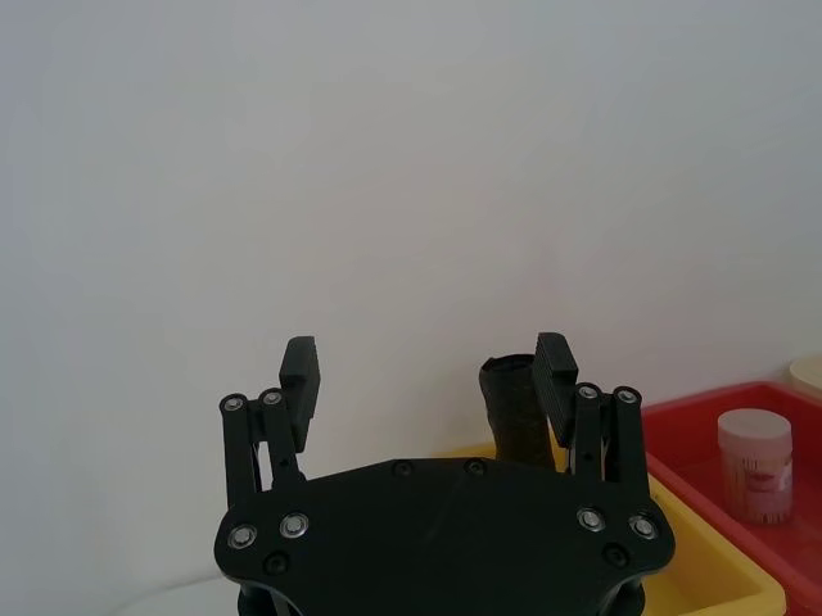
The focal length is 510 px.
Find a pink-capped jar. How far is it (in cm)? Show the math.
Position in the image: (754, 435)
Edges: (755, 410), (755, 522)
Size in the image = 522 - 410 = 112 px
Real size ≈ 9.2 cm
Depth = focal length · real size / size in the image = 510 · 9.2 / 112 = 41.9 cm
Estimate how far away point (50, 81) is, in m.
0.360
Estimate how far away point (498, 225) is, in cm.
44.5
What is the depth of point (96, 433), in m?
0.397
